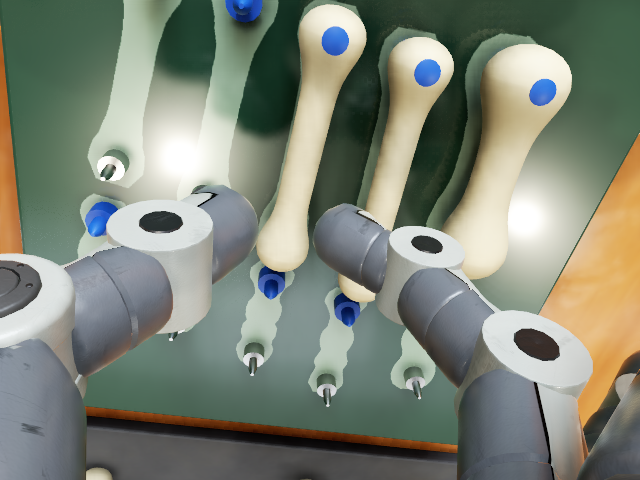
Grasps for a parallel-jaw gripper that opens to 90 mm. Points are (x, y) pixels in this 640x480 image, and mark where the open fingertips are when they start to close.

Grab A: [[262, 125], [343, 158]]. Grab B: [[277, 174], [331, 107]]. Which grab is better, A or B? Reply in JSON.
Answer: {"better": "A", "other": "too_narrow"}

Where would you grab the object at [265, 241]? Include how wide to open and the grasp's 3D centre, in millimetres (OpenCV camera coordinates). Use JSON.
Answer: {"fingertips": [[258, 129], [349, 148]], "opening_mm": 35, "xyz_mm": [-6, -38, 191]}

